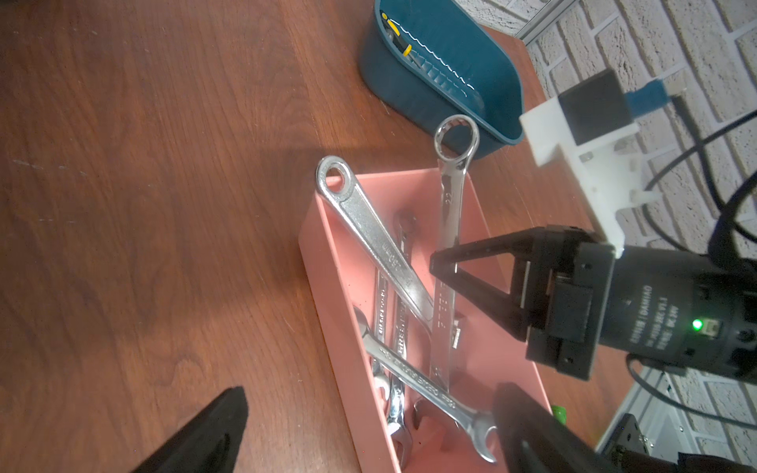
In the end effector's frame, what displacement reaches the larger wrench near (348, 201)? Move 0.018 m to the left, 0.029 m up and 0.107 m forward.
